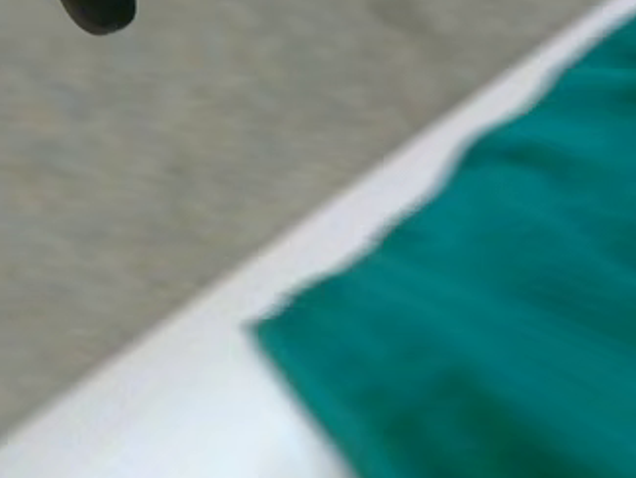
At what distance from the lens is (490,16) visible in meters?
0.697

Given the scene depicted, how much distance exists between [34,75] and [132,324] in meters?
0.216

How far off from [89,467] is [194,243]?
220mm

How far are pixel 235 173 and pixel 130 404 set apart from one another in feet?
0.694

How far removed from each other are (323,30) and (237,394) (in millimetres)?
341

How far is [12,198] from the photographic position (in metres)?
0.621

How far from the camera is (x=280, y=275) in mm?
597

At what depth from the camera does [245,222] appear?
67.3 cm

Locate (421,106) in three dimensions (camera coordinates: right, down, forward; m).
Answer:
(0.096, -0.122, 0.695)

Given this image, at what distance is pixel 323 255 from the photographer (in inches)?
22.59

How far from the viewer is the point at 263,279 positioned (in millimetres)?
615

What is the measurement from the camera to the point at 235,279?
0.658m

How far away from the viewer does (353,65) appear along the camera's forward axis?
26.44 inches

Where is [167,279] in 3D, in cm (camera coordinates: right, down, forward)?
(-12.5, 3.2, 66.4)

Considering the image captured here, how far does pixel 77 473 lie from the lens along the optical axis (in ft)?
1.636

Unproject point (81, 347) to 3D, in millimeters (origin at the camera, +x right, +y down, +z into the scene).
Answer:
(-192, 87, 656)

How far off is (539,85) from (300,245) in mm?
240

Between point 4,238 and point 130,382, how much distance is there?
15.5 cm
